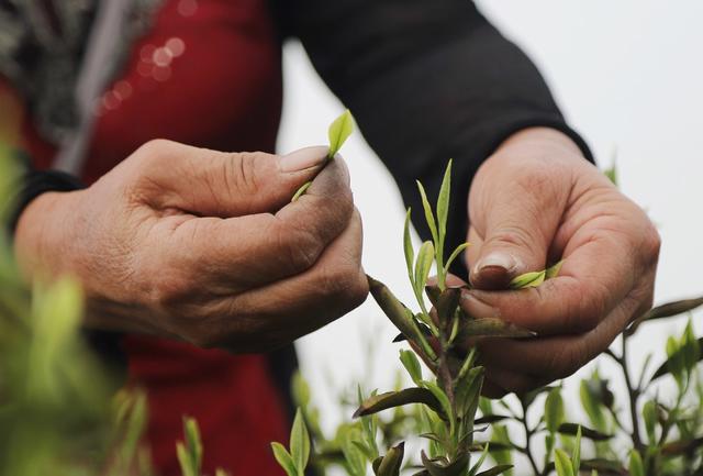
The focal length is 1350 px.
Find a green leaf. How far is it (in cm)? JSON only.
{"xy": [443, 220], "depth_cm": 50.6}
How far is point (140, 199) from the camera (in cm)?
64.5
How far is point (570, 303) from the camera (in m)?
0.614
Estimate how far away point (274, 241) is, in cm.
59.1
